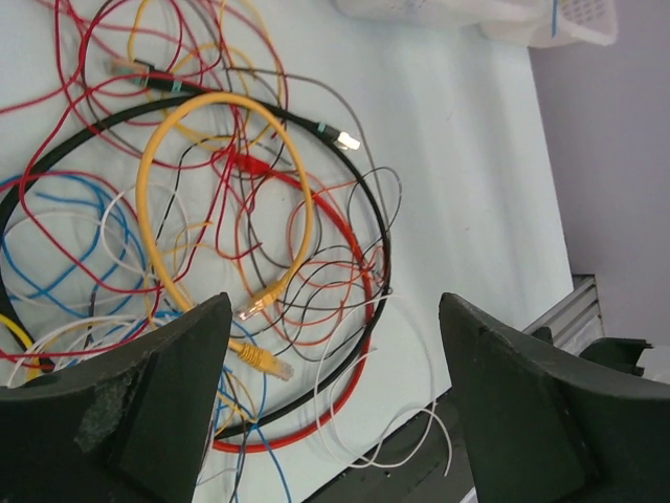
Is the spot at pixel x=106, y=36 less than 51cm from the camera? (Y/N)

Y

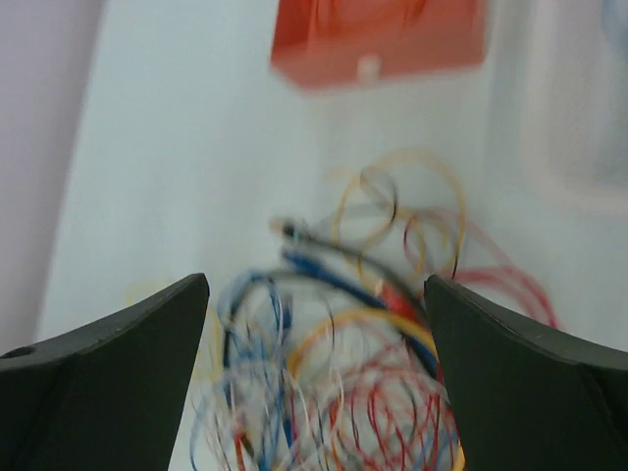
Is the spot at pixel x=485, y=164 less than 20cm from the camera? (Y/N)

N

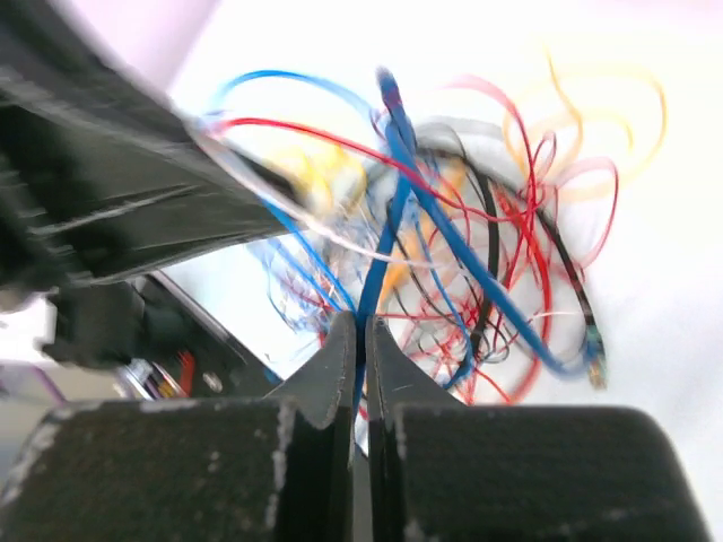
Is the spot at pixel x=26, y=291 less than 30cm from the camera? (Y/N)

Y

